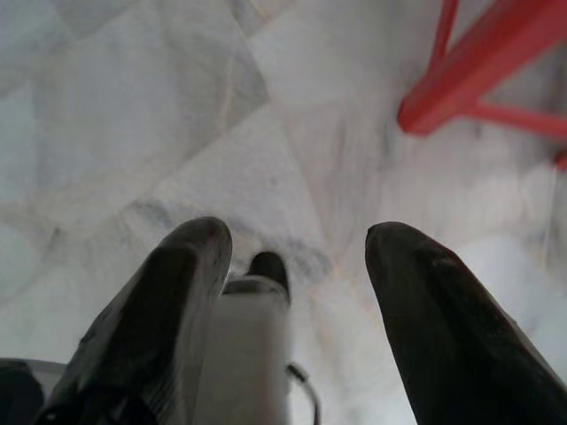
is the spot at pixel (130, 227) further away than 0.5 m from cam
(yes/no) Yes
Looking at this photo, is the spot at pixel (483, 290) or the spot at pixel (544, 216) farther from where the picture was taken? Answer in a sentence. My answer is the spot at pixel (544, 216).
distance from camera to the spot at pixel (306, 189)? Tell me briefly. Somewhere near 0.650 m.
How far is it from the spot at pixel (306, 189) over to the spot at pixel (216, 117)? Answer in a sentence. My estimate is 0.218 m.
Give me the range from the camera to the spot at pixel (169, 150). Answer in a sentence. Its depth is about 0.669 m.
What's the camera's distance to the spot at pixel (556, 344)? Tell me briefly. Close to 0.620 m.
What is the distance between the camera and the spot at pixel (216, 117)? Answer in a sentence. The depth is 0.669 m.
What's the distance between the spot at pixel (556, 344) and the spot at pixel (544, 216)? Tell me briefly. Somewhere around 0.226 m.
